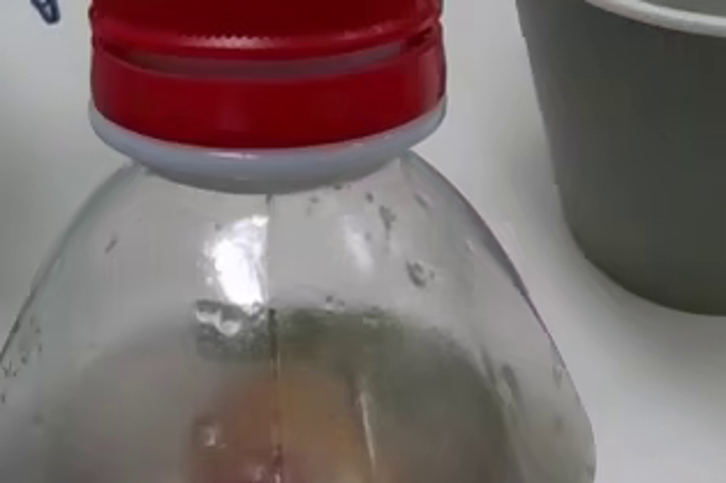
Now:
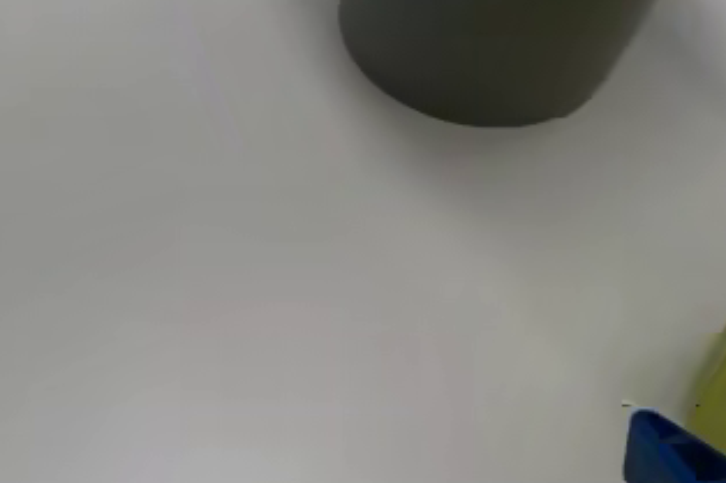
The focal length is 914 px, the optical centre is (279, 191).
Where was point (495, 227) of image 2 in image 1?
out of view
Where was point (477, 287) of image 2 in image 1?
out of view
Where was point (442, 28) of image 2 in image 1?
[677, 249]
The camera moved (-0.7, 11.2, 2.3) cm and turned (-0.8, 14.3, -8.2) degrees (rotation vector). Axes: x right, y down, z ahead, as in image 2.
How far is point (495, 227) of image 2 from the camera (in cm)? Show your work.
Match in image 1: out of view, so can't triangulate
Depth ≈ 43.1 cm
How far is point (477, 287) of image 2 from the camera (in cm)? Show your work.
Match in image 1: out of view, so can't triangulate
Depth ≈ 41.2 cm
